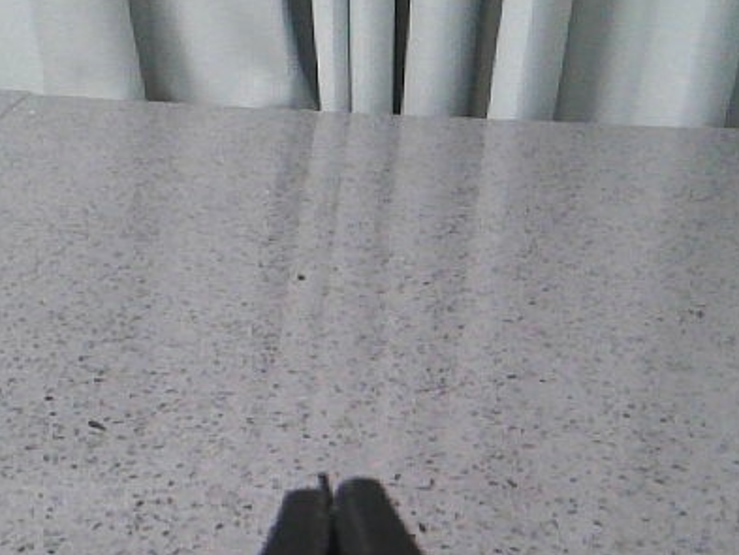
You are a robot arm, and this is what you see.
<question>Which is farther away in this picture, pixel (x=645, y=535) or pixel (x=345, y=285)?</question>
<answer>Pixel (x=345, y=285).</answer>
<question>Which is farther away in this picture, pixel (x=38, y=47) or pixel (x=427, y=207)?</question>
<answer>Pixel (x=38, y=47).</answer>
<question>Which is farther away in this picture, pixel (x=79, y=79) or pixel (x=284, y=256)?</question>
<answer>Pixel (x=79, y=79).</answer>
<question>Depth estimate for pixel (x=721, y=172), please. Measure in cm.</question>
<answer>53.1 cm.</answer>
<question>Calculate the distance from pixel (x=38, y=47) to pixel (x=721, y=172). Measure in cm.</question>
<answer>42.0 cm.</answer>
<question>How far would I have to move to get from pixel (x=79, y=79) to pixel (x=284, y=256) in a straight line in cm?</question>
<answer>28.3 cm.</answer>
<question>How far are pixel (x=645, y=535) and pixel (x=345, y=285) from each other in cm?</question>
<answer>16.1 cm.</answer>
